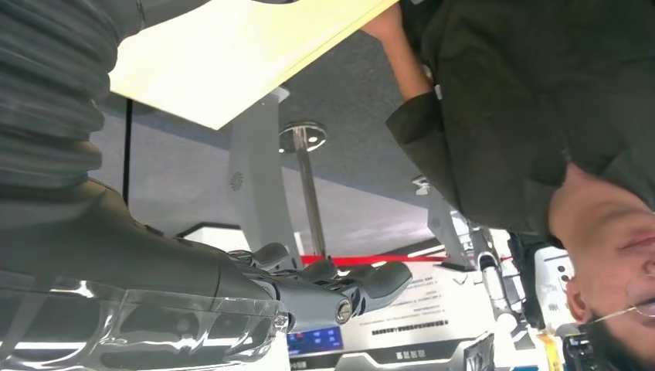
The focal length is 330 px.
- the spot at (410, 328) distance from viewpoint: 6582 mm.
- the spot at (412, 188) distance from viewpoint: 3782 mm.
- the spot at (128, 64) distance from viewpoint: 494 mm.
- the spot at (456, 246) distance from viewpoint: 3162 mm.
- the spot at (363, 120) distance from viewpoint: 2265 mm.
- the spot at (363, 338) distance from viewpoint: 7138 mm.
